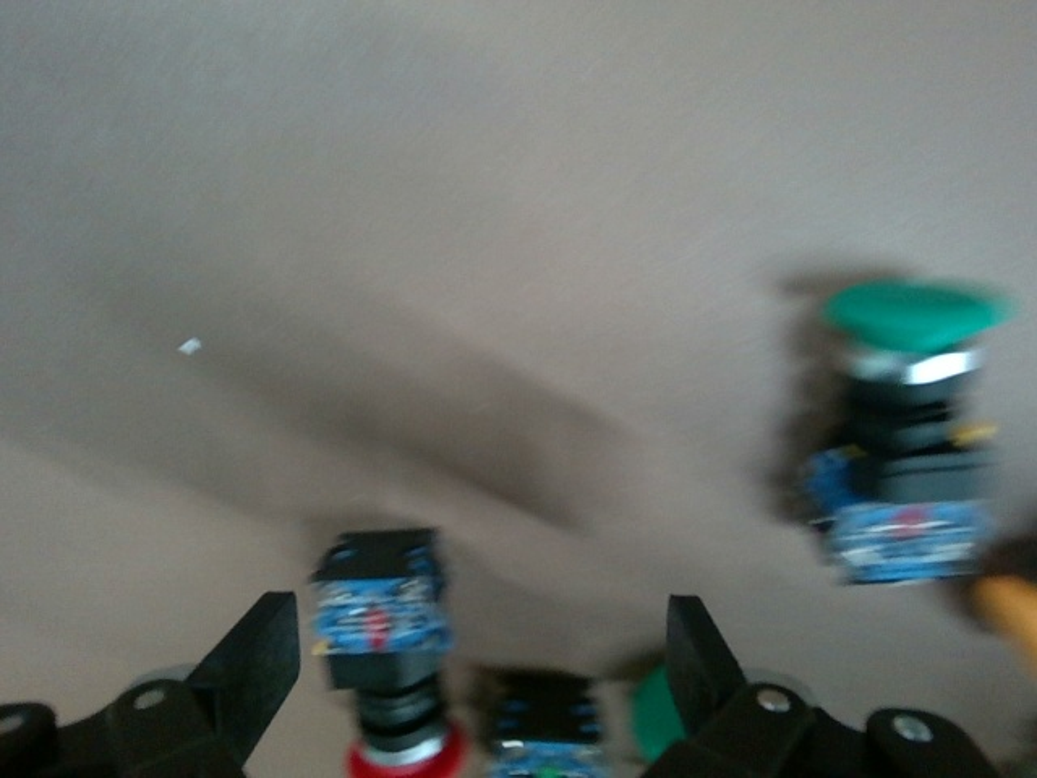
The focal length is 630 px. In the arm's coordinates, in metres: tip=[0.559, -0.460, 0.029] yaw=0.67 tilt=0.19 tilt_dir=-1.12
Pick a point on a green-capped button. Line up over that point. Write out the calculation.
Green-capped button: pixel (919, 316)
Where the gripper would land: (495, 559)
Error right in the picture ≈ 0.102 m
Error up in the picture ≈ 0.082 m
Picture right, in the arm's axes = (cos(yaw), sin(yaw)) = (cos(0.67), sin(0.67)) = (0.784, 0.621)
Picture up, in the arm's axes = (-sin(yaw), cos(yaw)) = (-0.621, 0.784)
Move = error right · picture right + error up · picture up = 0.102 · (0.784, 0.621) + 0.082 · (-0.621, 0.784) = (0.029, 0.128) m
New position = tip + move = (0.559, -0.460) + (0.029, 0.128) = (0.588, -0.332) m
Length of the move = √(0.029² + 0.128²) = 0.131 m
Lined up already (within 0.02 m)? 0.131 ≥ 0.02, so no
